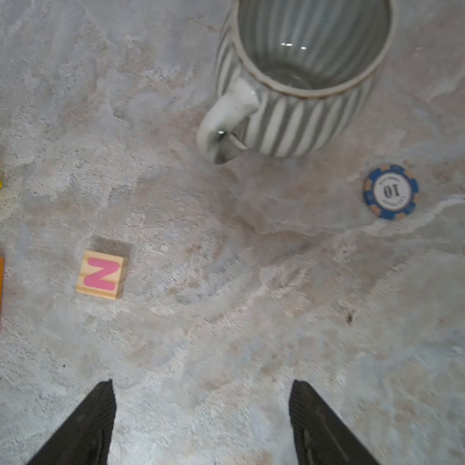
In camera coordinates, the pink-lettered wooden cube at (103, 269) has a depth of 197 millimetres.
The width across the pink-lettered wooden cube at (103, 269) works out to 32 millimetres.
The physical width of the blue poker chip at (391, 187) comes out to 41 millimetres.
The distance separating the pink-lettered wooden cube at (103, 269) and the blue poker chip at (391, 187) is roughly 225 millimetres.
